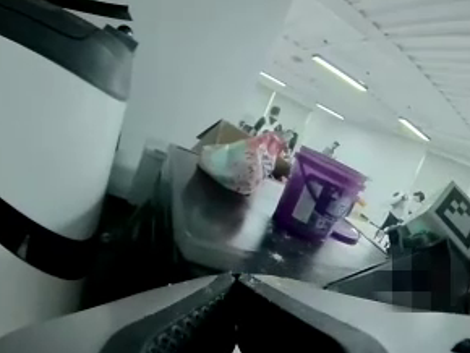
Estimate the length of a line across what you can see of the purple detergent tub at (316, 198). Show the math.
True size ≈ 14.1 cm
Opposite edges: (285, 184), (347, 212)
Apparent size = sqrt((347 - 285)^2 + (212 - 184)^2) = 68 px
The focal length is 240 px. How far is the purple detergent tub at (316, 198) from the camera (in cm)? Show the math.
Depth = focal length * true size / apparent size = 240 * 14.1 / 68 = 49.8 cm
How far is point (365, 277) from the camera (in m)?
0.196
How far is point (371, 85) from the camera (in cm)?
402.5
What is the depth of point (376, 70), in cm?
338.4
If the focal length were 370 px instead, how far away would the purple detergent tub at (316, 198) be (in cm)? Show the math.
Depth = focal length * true size / apparent size = 370 * 14.1 / 68 = 76.7 cm
